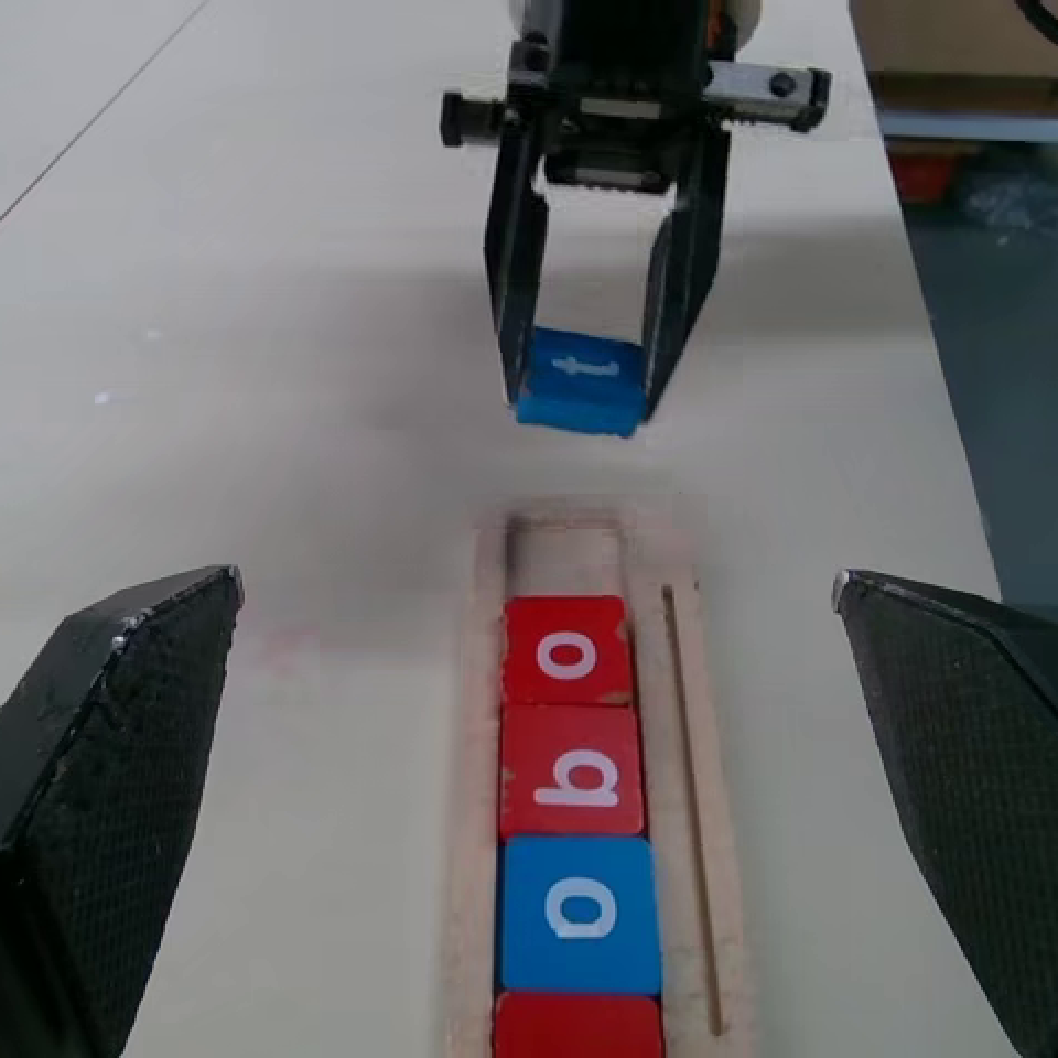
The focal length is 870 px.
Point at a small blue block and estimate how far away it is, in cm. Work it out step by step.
Position in the image: (576, 893)
Endpoints: (501, 916), (655, 916)
Size in the image = 655 - 501 = 154 px
True size ~ 3.1 cm
Distance from the camera = focal length * true size / size in the image = 870 * 3.1 / 154 = 17.5 cm
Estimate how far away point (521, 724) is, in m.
0.20
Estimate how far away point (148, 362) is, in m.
0.30
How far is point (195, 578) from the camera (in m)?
0.09
